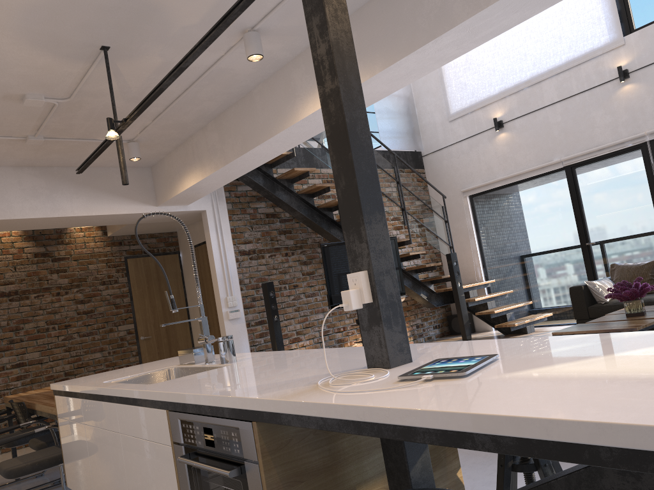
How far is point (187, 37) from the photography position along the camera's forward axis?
3512mm

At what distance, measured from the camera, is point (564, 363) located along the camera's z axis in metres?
1.28

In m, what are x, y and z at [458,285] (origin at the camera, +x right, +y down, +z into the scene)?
(1.73, 0.42, 7.44)

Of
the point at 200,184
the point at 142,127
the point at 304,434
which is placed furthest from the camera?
the point at 200,184

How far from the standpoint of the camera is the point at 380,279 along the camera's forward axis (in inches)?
66.3

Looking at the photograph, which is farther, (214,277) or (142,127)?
(214,277)

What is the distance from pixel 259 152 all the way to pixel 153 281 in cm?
382

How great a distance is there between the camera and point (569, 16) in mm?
7043

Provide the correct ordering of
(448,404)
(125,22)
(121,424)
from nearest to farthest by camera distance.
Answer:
(448,404) → (121,424) → (125,22)

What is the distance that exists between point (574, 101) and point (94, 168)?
5.75 metres

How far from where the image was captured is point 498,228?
8203mm

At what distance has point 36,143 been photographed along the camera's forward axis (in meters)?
4.79

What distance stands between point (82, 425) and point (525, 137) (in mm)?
6618

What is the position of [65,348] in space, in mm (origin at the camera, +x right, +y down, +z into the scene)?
(-3252, 1174, 7041)

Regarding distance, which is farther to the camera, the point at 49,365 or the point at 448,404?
the point at 49,365

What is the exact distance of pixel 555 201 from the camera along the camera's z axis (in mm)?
7494

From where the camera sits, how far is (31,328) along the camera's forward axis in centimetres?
685

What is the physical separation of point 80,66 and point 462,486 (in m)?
3.31

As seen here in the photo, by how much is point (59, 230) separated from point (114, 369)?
1.92m

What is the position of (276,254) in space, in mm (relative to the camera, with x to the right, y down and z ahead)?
(-634, 7, 7070)

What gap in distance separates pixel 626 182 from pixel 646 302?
1901 mm

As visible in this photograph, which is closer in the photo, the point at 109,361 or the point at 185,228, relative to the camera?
the point at 185,228

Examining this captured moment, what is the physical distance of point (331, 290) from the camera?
6310 millimetres
